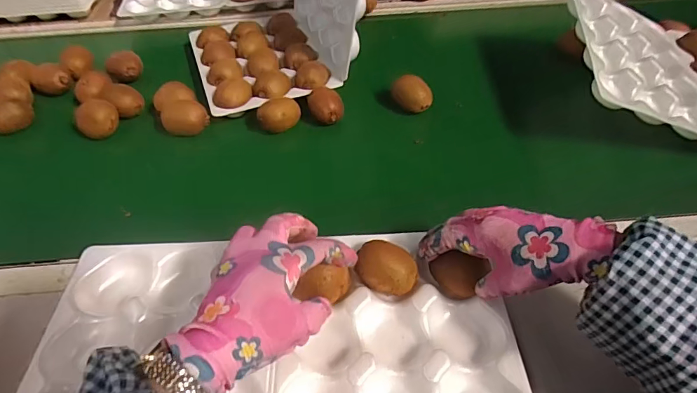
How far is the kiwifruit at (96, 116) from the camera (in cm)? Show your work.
Edge pixels: (74, 119), (119, 119)
Actual span ~ 7.0 cm
Span in pixels = 119 - 74 = 45 px
Focal length ~ 430 px
Depth = focal length * actual span / span in pixels = 430 * 7.0 / 45 = 66.9 cm
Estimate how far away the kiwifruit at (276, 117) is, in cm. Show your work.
Edge pixels: (256, 115), (301, 115)
Actual span ~ 7.0 cm
Span in pixels = 301 - 256 = 45 px
Depth = focal length * actual span / span in pixels = 430 * 7.0 / 45 = 66.9 cm
